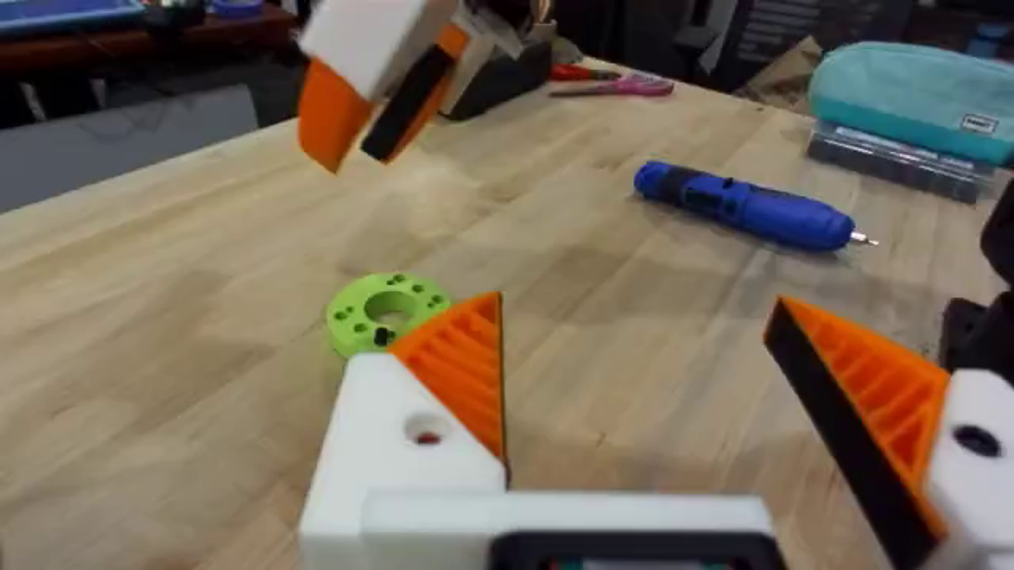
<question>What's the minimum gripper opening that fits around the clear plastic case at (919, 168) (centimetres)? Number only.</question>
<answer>5</answer>
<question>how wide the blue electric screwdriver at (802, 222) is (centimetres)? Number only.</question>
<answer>4</answer>
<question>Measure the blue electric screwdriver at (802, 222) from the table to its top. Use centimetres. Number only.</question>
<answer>4</answer>
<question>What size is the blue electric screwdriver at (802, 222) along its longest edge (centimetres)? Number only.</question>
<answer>25</answer>
